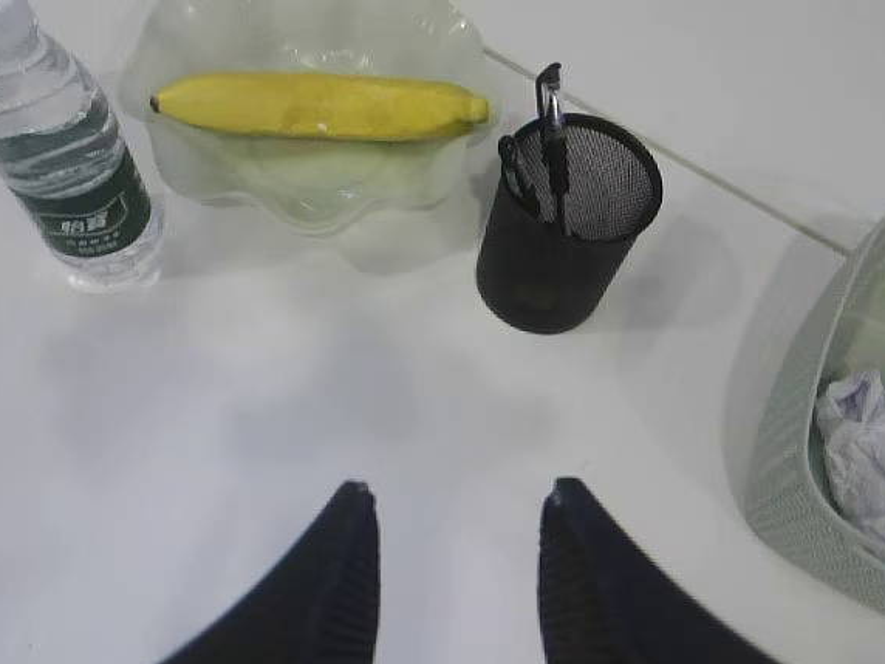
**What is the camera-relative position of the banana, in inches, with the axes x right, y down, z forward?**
(-4.4, -5.6, 18.1)

